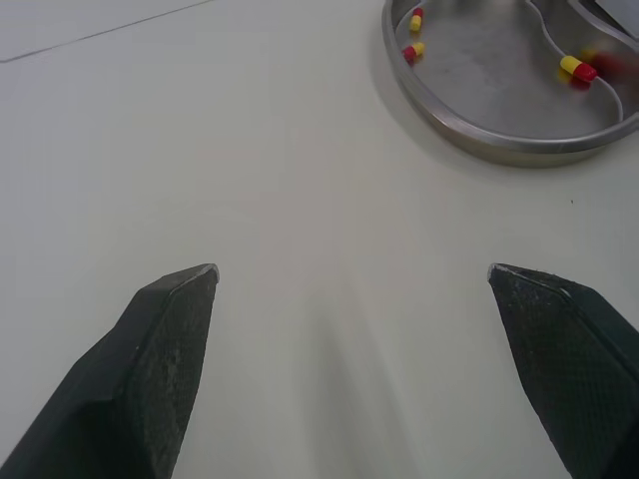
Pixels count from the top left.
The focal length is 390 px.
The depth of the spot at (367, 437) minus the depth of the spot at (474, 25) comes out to -10.2cm.
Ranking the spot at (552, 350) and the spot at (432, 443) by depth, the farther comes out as the spot at (432, 443).
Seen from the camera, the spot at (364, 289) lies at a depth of 18.7cm.
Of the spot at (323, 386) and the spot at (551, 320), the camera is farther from the spot at (323, 386).
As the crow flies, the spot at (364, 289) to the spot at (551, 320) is 11.4cm.
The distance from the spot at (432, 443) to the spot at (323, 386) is 4.8cm.
